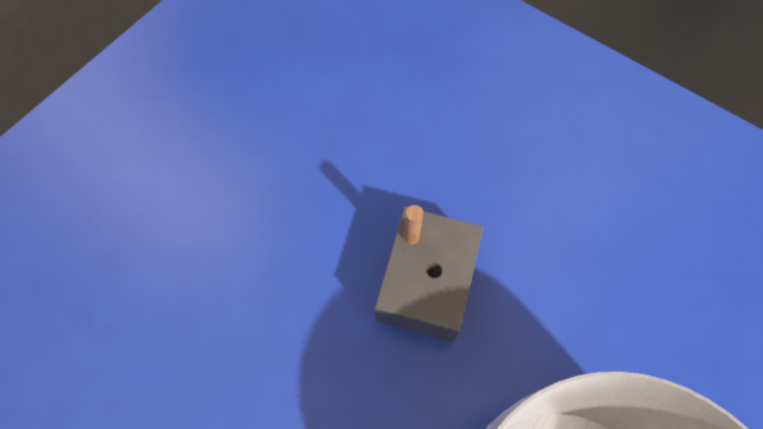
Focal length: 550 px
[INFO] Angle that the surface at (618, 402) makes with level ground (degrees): 83
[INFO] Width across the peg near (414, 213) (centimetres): 1.1
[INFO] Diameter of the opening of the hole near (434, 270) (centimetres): 1.1
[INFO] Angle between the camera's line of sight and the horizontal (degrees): 67
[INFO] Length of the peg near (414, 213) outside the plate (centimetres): 4.4
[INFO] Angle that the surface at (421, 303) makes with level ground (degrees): 0
